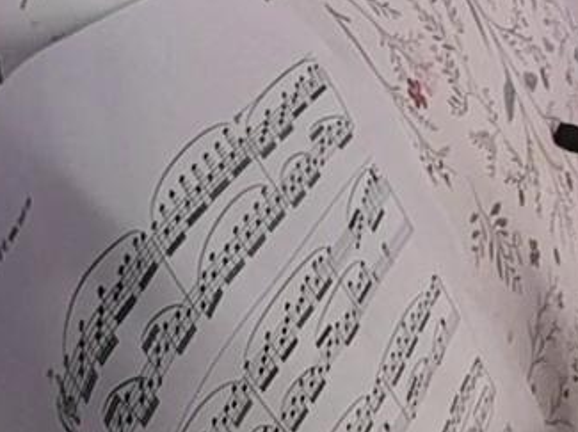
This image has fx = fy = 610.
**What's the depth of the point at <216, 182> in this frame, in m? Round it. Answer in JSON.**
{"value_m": 0.16}

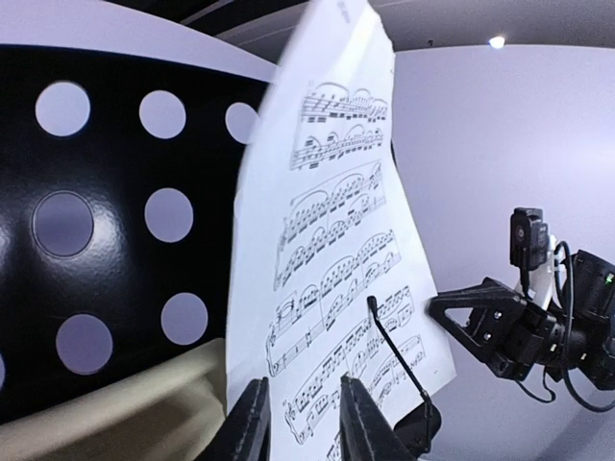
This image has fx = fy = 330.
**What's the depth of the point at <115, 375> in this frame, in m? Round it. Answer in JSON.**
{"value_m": 0.10}

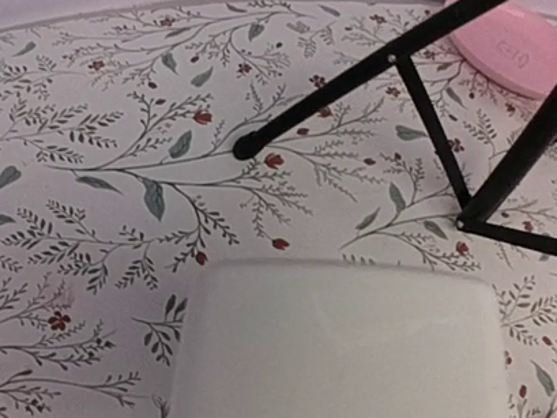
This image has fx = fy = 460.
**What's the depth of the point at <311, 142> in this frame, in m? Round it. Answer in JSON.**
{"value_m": 0.39}

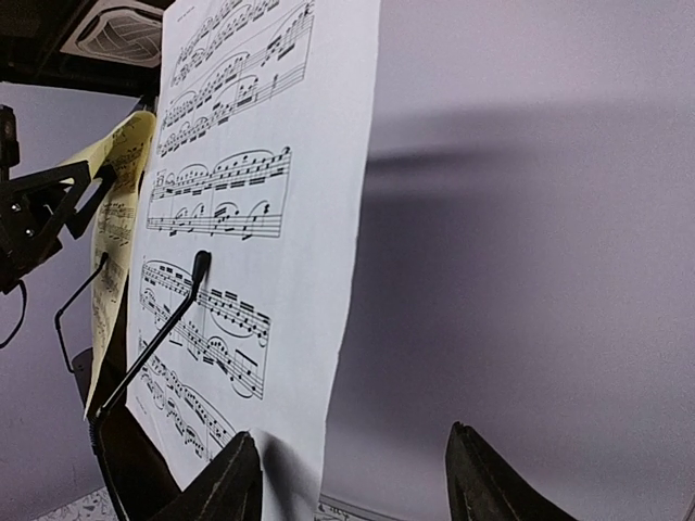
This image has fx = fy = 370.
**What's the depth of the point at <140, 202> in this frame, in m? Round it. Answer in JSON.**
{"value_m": 0.22}

